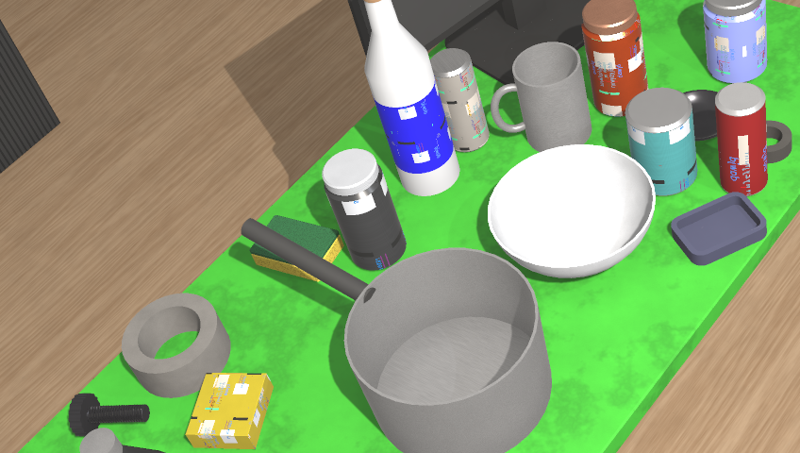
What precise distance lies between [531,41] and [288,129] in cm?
146.8

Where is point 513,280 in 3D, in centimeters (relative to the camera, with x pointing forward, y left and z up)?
(129.3, -11.9, -5.7)

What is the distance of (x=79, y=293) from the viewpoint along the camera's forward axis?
285.3 cm

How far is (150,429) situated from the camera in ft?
4.565

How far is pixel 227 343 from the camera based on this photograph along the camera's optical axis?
56.61 inches

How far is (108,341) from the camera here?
2.730m

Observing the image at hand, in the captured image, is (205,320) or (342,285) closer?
(342,285)

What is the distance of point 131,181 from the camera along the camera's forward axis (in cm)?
308.2

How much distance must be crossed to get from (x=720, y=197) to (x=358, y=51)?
1.929m

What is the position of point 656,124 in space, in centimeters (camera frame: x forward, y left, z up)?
(137.5, -28.4, 11.4)

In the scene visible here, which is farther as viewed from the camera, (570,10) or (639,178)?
(570,10)

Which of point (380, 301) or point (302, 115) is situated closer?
point (380, 301)

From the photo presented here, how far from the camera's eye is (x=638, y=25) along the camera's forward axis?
146.7cm

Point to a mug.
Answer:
(551, 104)

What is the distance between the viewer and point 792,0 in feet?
9.725

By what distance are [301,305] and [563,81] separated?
1.332ft

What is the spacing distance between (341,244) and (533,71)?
12.60 inches

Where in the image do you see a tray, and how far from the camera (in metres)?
[719,228], 1.392 metres

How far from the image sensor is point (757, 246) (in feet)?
4.484
